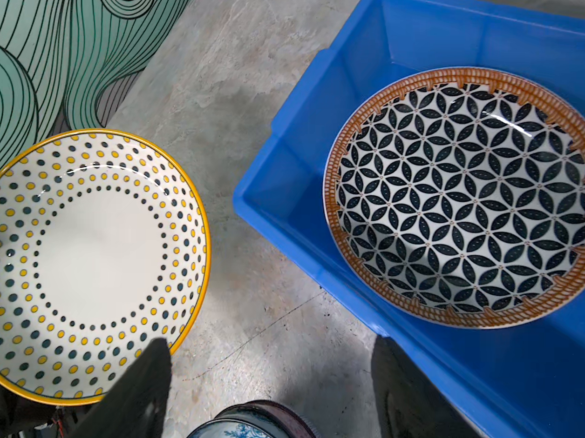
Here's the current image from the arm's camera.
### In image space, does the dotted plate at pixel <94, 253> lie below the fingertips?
no

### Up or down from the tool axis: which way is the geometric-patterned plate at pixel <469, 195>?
down

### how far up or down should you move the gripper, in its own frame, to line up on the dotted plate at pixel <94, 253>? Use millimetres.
down: 102

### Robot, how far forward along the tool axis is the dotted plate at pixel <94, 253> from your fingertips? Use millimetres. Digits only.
166

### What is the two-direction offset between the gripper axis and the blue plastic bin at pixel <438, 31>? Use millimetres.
right: 156 / up: 68

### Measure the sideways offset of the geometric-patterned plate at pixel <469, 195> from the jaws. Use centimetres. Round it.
right: 18

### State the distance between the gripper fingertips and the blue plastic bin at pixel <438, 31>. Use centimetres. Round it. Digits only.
30

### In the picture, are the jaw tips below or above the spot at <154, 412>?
above

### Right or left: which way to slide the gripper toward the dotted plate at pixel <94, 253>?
left

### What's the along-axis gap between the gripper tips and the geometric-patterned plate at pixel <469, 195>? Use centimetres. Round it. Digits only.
17

